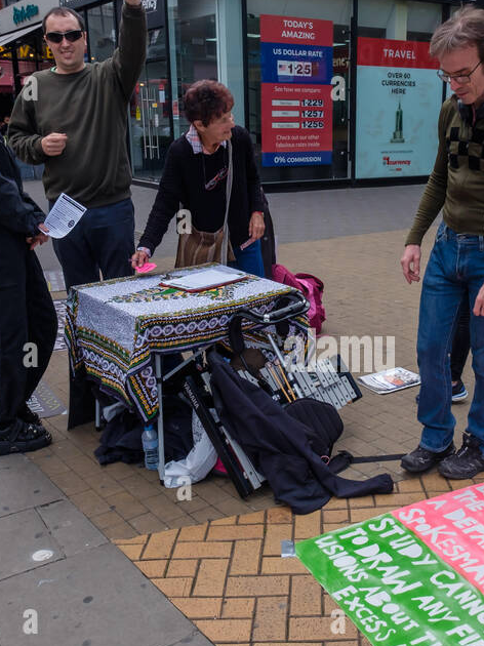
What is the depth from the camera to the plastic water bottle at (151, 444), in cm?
395.3
